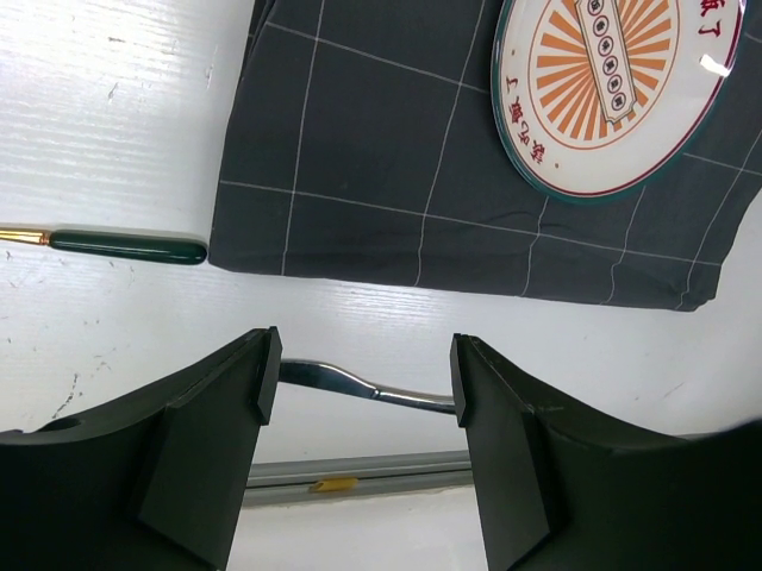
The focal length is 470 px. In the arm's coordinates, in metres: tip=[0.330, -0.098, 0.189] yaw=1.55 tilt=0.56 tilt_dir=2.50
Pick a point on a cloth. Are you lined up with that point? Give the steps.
Cloth: pixel (369, 171)
Where the gripper would land: (281, 209)
Offset right in the picture ~ 0.060 m
Offset up in the picture ~ 0.018 m
Picture right, in the arm's axes = (cos(yaw), sin(yaw)) = (cos(1.55), sin(1.55)) = (0.021, 1.000)
Picture up, in the arm's axes = (-sin(yaw), cos(yaw)) = (-1.000, 0.021)
Move = offset right * picture right + offset up * picture up = 0.060 * (0.021, 1.000) + 0.018 * (-1.000, 0.021) = (-0.017, 0.060) m
Target = tip + move = (0.330, -0.098) + (-0.017, 0.060) = (0.313, -0.038) m
Distance to move = sqrt((-0.017)**2 + 0.060**2) = 0.062 m
Lined up (within 0.02 m)? 0.062 >= 0.02, so no
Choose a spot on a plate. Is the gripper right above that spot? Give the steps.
Plate: pixel (607, 83)
Where the gripper would land: (281, 209)
Offset right in the picture ~ 0.238 m
Offset up in the picture ~ 0.073 m
Picture right, in the arm's axes = (cos(yaw), sin(yaw)) = (cos(1.55), sin(1.55)) = (0.021, 1.000)
Picture up, in the arm's axes = (-sin(yaw), cos(yaw)) = (-1.000, 0.021)
Move = offset right * picture right + offset up * picture up = 0.238 * (0.021, 1.000) + 0.073 * (-1.000, 0.021) = (-0.068, 0.240) m
Target = tip + move = (0.330, -0.098) + (-0.068, 0.240) = (0.262, 0.142) m
Distance to move = sqrt((-0.068)**2 + 0.240**2) = 0.249 m
Lined up (within 0.02 m)? 0.249 >= 0.02, so no
